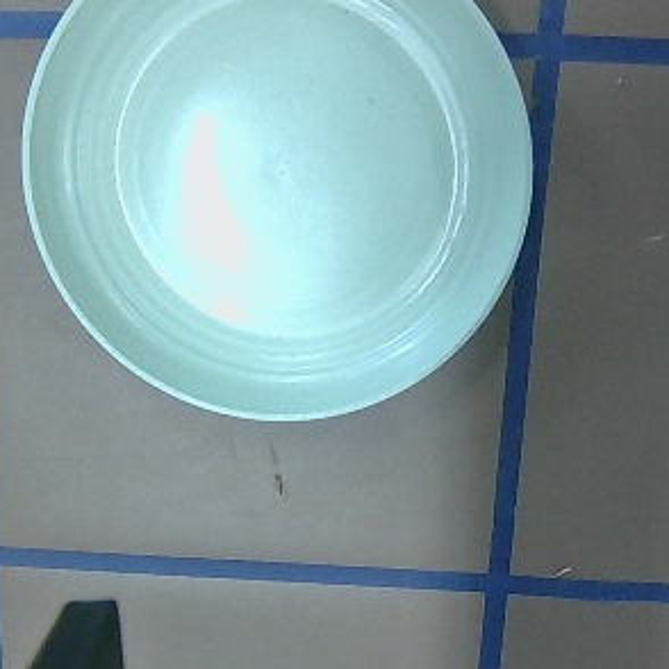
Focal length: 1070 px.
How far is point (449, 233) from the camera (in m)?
0.426
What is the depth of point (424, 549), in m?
0.482
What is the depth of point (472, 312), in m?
0.423
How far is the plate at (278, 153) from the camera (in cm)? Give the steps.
Real span ≈ 19.4 cm
Opposite edges: (23, 162), (529, 162)
Span in pixels = 529 - 23 = 506 px
Depth = focal length · real span / span in pixels = 1070 · 19.4 / 506 = 41.0 cm
